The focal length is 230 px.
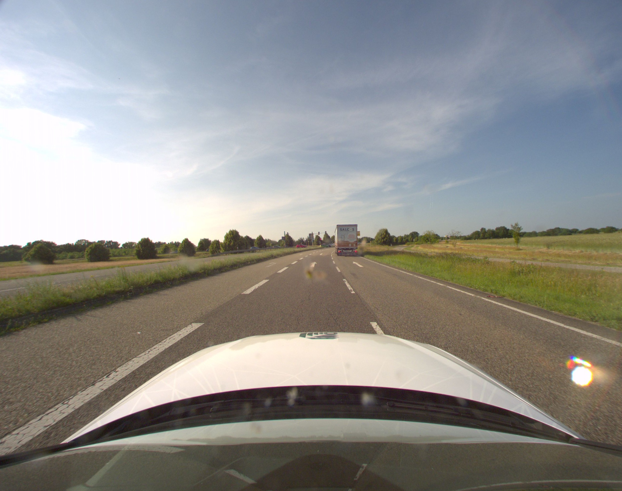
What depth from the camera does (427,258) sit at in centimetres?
1955

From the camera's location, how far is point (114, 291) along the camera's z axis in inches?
280

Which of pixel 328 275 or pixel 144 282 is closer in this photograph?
pixel 144 282

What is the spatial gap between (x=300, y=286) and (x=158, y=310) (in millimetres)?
4341

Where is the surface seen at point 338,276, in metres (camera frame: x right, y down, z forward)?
(1.12, 1.54, 11.23)

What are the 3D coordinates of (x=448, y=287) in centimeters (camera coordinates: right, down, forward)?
(460, 148, 803)

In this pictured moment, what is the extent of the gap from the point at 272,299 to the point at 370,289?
3.29 meters

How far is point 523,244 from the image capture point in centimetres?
4960

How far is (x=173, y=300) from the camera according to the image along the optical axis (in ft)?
22.1

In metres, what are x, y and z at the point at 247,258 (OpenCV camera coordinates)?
(-6.12, 1.30, 20.95)

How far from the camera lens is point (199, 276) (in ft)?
38.2

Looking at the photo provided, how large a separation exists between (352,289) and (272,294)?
8.68ft

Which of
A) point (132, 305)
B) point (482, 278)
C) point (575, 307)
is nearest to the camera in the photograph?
point (575, 307)

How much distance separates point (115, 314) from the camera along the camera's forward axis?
5.48 meters

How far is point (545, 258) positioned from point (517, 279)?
17.6m

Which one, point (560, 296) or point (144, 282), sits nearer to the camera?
point (560, 296)

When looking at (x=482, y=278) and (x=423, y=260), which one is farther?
(x=423, y=260)

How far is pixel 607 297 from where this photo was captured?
250 inches

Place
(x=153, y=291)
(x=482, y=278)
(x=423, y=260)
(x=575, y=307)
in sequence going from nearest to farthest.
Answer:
(x=575, y=307), (x=153, y=291), (x=482, y=278), (x=423, y=260)

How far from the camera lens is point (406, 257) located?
19.7 meters

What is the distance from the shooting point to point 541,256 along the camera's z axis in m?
22.1

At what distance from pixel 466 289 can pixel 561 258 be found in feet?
65.8

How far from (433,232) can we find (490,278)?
2028 inches
